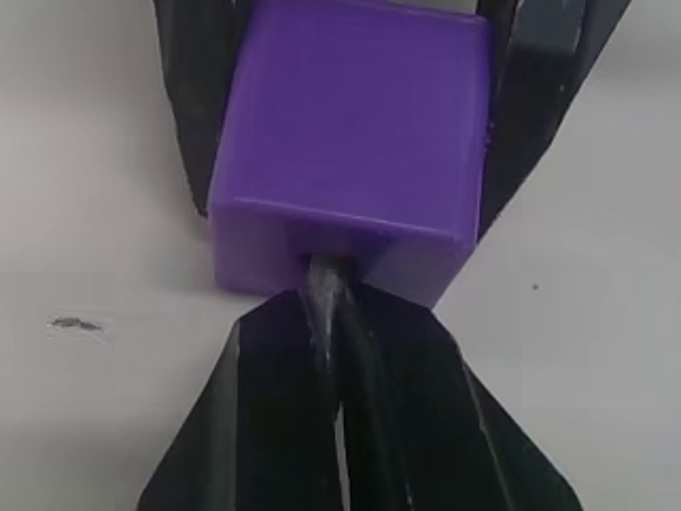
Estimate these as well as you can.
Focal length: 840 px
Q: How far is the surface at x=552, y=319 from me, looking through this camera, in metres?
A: About 0.119m.
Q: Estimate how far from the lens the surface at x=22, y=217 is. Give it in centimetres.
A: About 11.3cm.
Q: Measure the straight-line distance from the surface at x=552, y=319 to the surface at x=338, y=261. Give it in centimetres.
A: About 3.7cm.
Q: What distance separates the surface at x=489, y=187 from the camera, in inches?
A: About 4.1in.
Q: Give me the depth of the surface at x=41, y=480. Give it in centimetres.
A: About 9.9cm.
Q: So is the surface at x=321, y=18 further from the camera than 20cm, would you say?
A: No.
